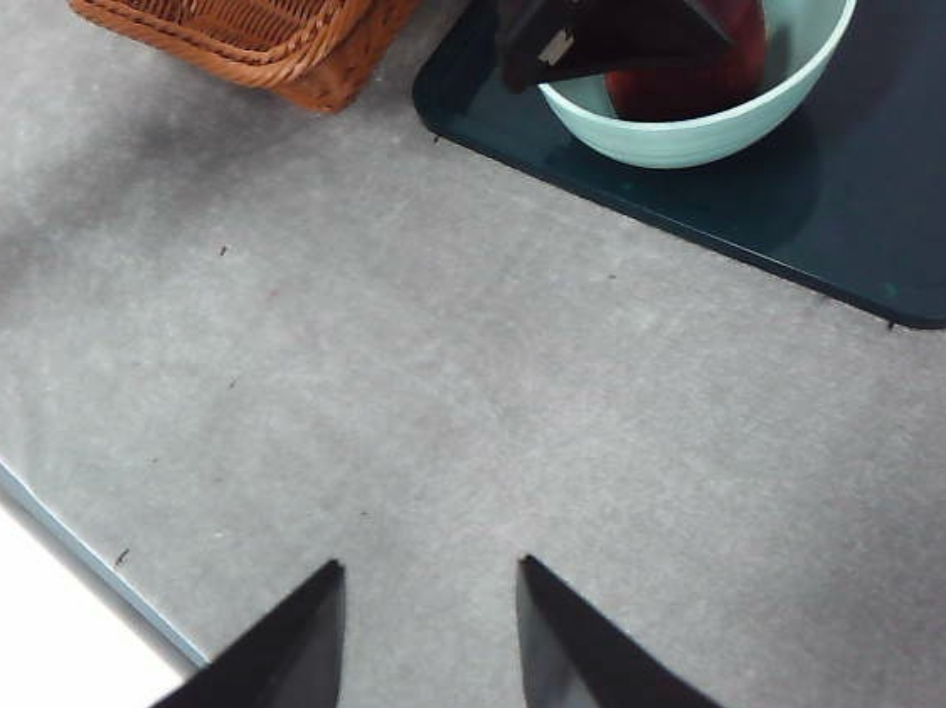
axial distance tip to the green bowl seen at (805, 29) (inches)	9
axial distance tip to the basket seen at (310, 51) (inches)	10
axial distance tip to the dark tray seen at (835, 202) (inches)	8
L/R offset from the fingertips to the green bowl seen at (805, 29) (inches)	6 to the right
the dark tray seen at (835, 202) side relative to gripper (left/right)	right
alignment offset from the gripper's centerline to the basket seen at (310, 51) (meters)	0.05 to the left; 0.09 up
